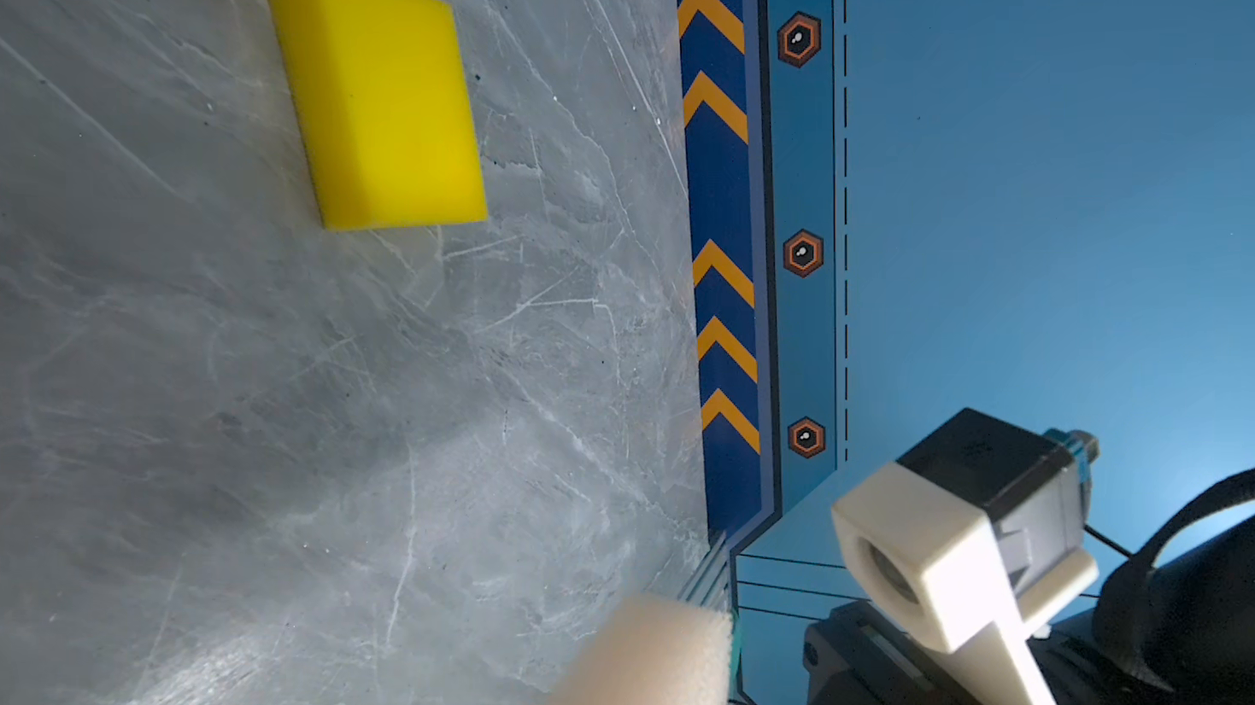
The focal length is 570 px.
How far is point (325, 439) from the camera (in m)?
0.23
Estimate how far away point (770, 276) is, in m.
0.65
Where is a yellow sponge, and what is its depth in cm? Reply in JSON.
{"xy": [368, 39], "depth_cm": 21.4}
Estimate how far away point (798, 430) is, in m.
0.68
